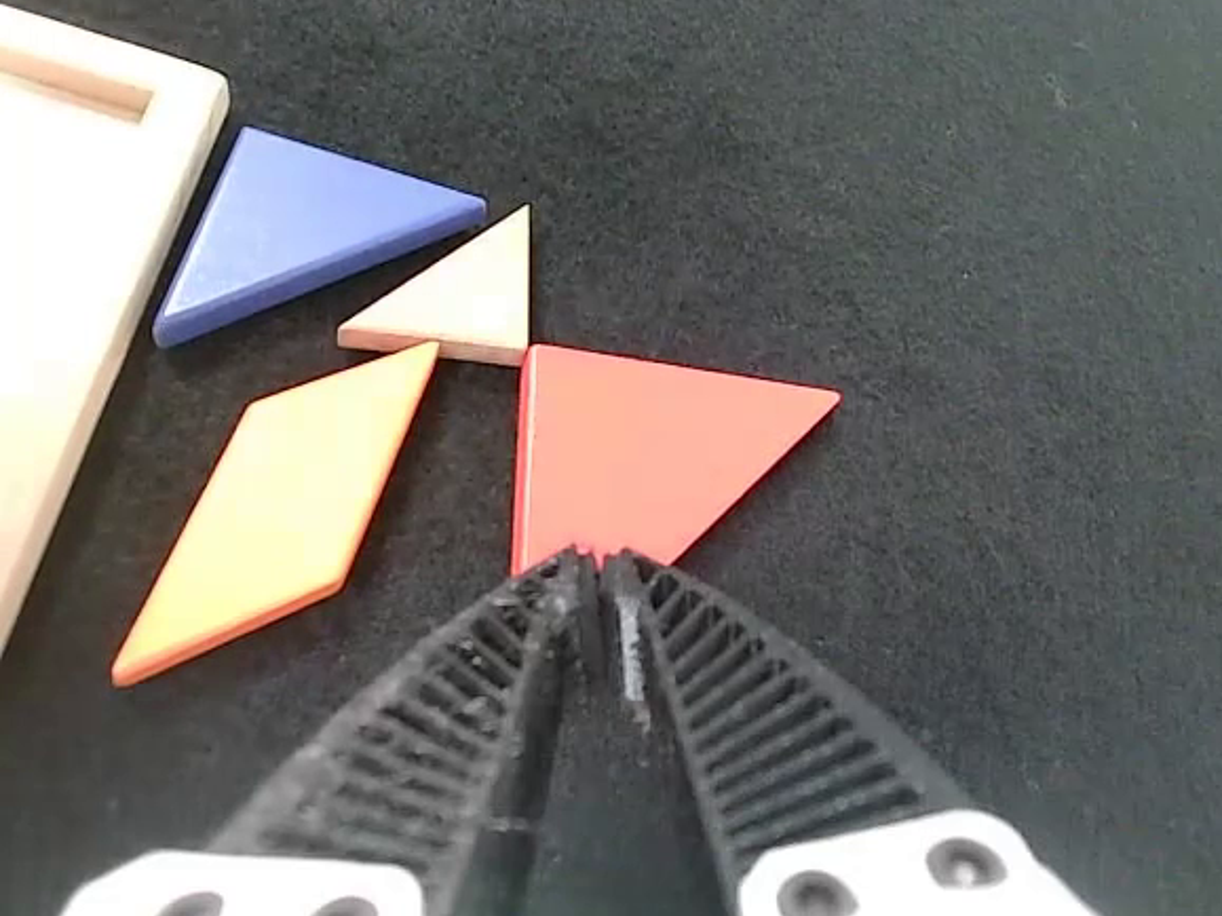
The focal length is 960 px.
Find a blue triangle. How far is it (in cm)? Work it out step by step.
Location: (298, 218)
Endpoints: (264, 133), (325, 284)
Apparent span = sqrt((325 - 264)^2 + (284 - 133)^2) = 163 px
Real span: about 3.2 cm
Depth = focal length * real span / apparent span = 960 * 3.2 / 163 = 18.8 cm
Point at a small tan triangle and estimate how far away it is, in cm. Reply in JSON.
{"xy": [467, 304], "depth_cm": 18.1}
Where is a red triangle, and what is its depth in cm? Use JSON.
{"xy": [636, 450], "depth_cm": 17.8}
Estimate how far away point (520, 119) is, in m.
0.207
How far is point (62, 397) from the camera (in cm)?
15.3
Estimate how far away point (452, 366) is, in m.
0.180
